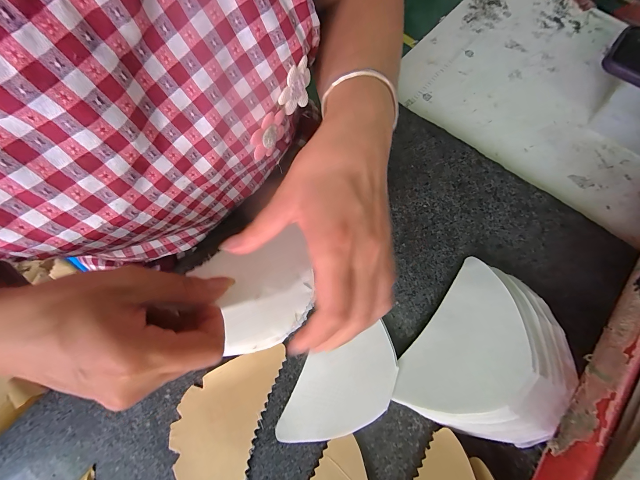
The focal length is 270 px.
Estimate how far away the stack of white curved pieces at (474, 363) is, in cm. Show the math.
Edge pixels: (423, 329), (570, 402)
True size ≈ 13.8 cm
Size in the image = √((570 - 423)² + (402 - 329)²) = 164 px
Depth = focal length × true size / size in the image = 270 × 13.8 / 164 = 22.7 cm
